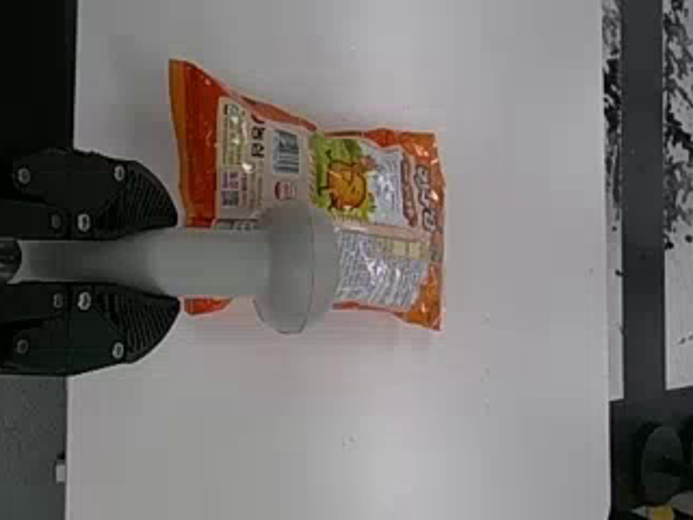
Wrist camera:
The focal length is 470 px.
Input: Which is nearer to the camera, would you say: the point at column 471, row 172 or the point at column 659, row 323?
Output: The point at column 471, row 172.
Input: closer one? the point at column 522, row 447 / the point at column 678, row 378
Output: The nearer one is the point at column 522, row 447.
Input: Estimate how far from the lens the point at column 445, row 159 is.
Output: Around 47.1 centimetres.
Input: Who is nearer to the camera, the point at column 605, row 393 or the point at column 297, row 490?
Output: I'd say the point at column 297, row 490.
